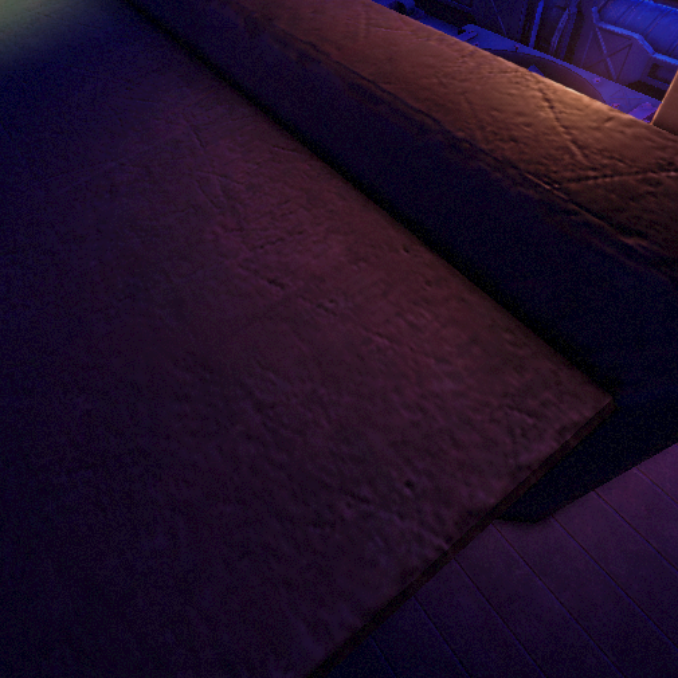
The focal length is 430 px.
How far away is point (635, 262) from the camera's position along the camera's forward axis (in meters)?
1.60

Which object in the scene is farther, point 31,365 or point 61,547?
point 31,365

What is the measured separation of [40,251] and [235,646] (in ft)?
7.86

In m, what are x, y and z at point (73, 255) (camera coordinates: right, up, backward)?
(-1.56, 0.50, -2.54)

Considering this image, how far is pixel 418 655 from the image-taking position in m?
3.83

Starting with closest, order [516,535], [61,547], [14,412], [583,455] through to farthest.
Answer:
1. [61,547]
2. [14,412]
3. [583,455]
4. [516,535]

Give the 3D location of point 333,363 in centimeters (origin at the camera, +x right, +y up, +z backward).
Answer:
(-2, -11, -196)

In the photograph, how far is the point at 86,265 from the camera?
2.49 meters

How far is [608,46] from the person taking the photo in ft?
20.9

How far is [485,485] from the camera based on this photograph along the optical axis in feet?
5.31

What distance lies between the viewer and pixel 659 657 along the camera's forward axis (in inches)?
142

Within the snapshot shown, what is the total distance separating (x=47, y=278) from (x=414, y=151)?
85.5 inches

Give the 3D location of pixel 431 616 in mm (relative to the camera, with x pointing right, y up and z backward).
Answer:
(838, -2484, -3954)

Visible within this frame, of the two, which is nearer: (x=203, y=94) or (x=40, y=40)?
(x=203, y=94)

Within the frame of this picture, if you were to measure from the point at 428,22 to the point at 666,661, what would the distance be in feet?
37.7

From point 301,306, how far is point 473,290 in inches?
33.2

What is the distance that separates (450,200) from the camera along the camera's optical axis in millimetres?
2106

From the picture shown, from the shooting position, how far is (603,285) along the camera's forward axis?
5.52 ft

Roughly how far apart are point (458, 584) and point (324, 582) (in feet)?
10.2

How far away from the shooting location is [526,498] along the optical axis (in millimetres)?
3335

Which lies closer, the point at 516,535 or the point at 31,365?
the point at 31,365

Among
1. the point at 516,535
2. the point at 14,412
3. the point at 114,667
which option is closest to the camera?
the point at 114,667

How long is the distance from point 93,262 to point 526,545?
4318 millimetres
